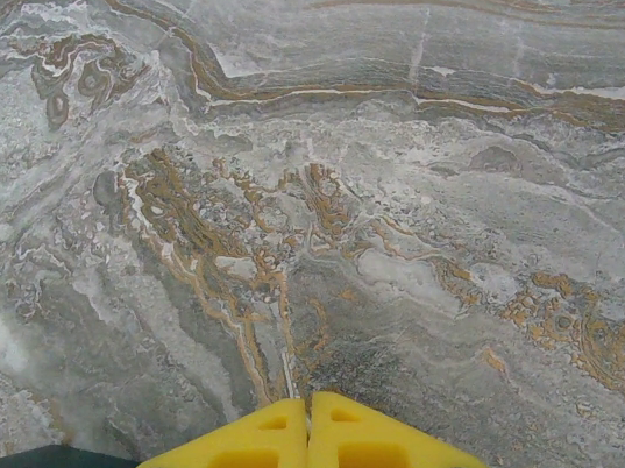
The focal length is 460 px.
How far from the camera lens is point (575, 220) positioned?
16.5cm

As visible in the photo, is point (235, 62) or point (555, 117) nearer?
point (555, 117)

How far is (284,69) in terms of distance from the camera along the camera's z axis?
7.65 inches

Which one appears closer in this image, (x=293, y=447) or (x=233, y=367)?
(x=293, y=447)

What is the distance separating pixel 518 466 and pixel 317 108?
148 millimetres

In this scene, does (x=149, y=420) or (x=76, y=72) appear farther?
(x=76, y=72)

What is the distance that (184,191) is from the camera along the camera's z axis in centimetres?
18.2

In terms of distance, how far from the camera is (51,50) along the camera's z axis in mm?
208

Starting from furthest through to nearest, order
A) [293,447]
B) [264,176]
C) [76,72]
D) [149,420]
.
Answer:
[76,72] → [264,176] → [149,420] → [293,447]

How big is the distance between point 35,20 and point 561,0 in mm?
236

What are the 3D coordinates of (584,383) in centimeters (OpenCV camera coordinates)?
(9.0, 5.0, 15.0)

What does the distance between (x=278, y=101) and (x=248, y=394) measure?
11.6 centimetres

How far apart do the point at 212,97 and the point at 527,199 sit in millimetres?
132

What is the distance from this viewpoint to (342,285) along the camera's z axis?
6.53 inches

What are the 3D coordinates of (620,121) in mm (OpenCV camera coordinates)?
(117, -42, 174)

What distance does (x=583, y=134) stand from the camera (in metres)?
0.174

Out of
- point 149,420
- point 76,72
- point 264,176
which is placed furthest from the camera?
point 76,72

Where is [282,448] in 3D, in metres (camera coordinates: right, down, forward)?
(-0.005, 0.033, 0.069)

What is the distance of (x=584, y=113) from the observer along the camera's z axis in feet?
0.579

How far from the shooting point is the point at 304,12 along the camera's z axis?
202 mm

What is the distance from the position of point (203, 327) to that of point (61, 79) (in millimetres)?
133

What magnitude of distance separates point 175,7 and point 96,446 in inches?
7.38

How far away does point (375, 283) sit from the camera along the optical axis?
16.5 centimetres
